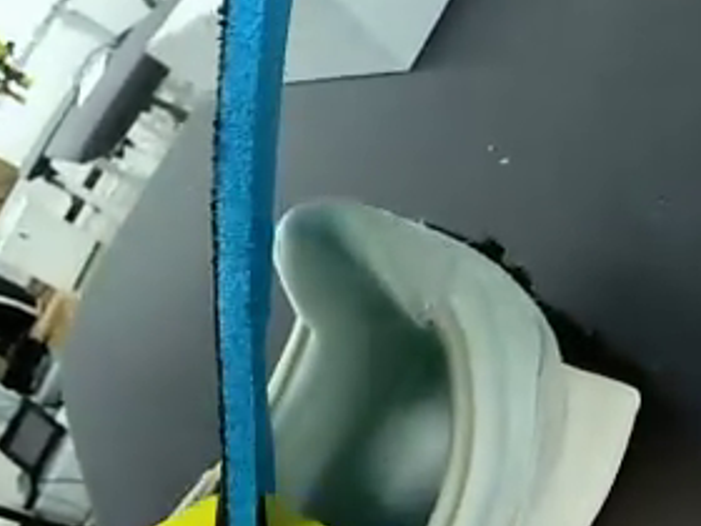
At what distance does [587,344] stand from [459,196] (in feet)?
0.352

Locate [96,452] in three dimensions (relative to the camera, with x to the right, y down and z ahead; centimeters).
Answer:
(-21.7, 16.4, 40.2)

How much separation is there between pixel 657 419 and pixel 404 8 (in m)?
0.295

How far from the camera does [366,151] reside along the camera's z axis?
1.110 feet

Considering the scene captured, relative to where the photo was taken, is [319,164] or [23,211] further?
[23,211]

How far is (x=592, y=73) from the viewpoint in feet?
0.779

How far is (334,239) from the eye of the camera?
11.7cm

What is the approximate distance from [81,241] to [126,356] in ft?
11.268

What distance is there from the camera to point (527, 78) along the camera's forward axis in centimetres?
26.9

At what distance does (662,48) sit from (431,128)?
144 mm

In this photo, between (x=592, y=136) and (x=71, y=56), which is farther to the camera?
(x=71, y=56)

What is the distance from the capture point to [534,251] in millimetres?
218

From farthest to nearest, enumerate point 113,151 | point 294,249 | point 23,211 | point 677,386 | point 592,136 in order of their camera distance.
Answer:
point 23,211 > point 113,151 > point 592,136 > point 677,386 > point 294,249

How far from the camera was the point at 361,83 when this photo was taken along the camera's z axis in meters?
0.384

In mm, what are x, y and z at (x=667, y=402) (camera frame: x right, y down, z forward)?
(109, 42, 151)

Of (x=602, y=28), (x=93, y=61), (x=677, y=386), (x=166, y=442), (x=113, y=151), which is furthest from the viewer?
(x=93, y=61)

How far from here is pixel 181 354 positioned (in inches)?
14.84

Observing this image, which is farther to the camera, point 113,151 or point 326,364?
point 113,151

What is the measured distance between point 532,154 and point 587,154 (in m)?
0.030

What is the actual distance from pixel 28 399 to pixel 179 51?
5.095ft

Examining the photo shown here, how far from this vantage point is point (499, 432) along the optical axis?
0.356ft

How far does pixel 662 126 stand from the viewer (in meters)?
0.198

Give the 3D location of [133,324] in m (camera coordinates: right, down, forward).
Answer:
(-0.202, 0.056, 0.465)
